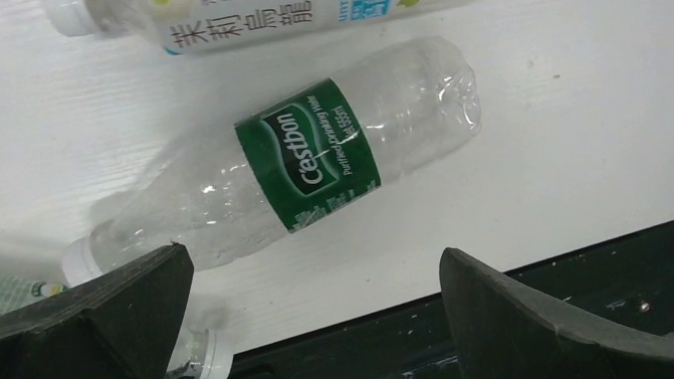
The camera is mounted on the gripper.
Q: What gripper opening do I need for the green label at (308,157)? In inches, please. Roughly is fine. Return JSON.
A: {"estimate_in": 2}
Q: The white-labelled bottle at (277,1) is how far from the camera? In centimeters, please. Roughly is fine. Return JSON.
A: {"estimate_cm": 18}
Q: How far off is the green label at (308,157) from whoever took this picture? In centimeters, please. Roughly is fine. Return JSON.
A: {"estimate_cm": 20}
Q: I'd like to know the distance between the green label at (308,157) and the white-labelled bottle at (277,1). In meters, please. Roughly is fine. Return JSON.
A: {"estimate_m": 0.07}
